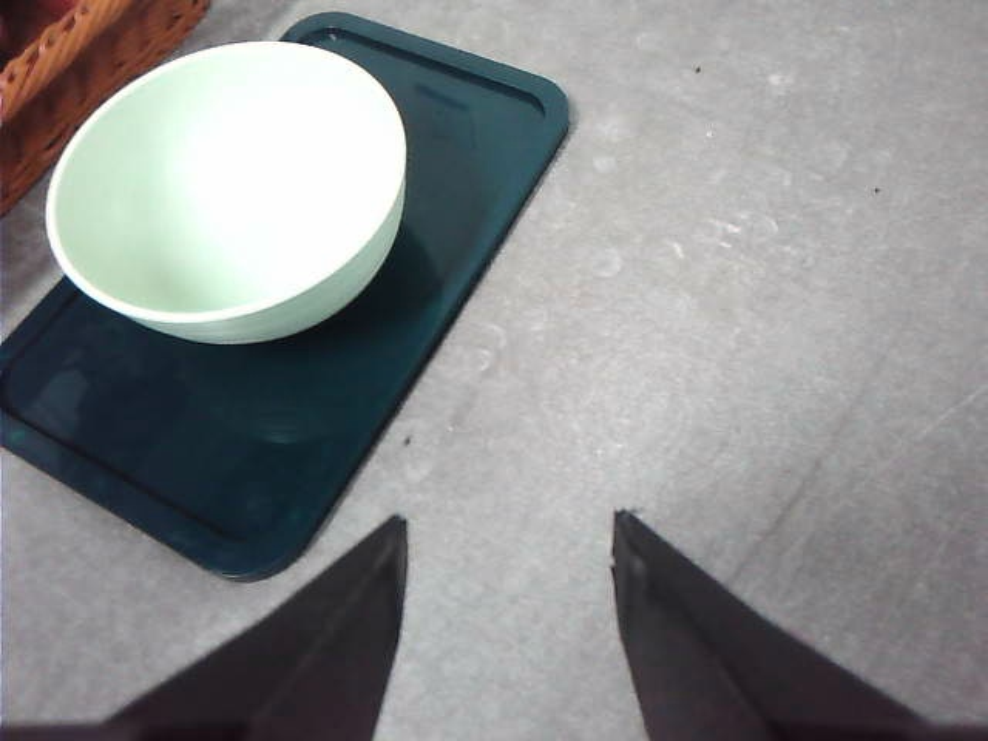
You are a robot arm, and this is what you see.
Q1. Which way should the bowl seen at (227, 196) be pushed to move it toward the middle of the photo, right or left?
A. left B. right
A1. B.

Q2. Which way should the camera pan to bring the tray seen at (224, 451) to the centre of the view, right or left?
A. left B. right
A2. A.

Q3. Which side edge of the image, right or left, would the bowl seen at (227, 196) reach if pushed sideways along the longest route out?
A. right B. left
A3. A.

